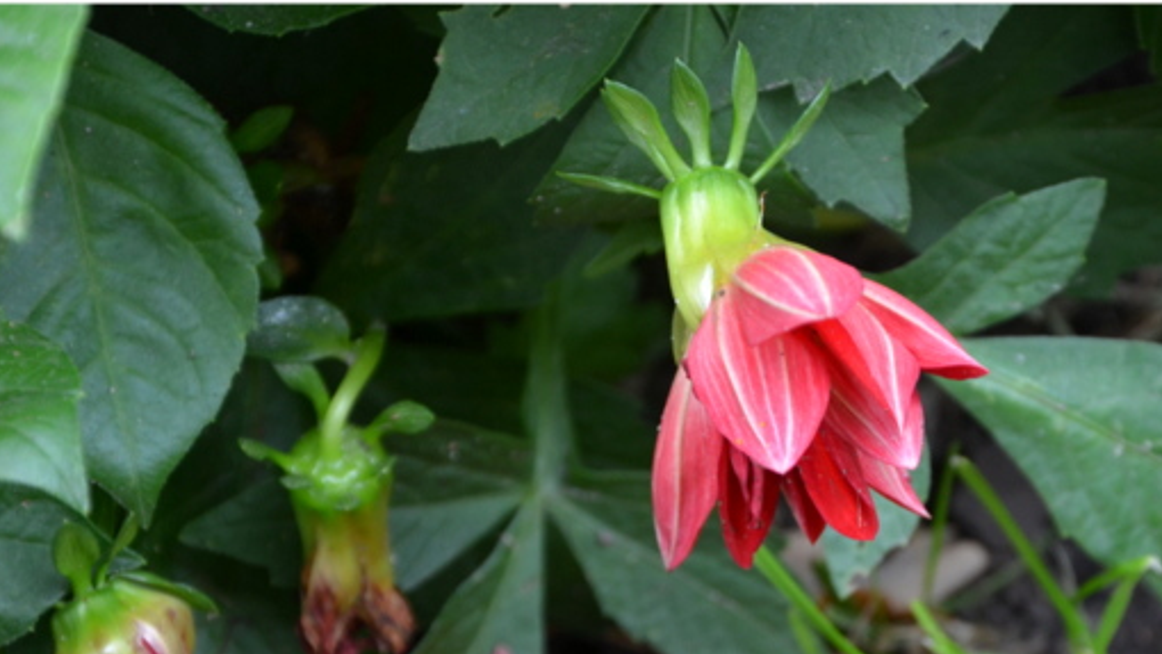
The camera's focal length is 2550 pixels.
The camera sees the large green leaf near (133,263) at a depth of 458 millimeters.
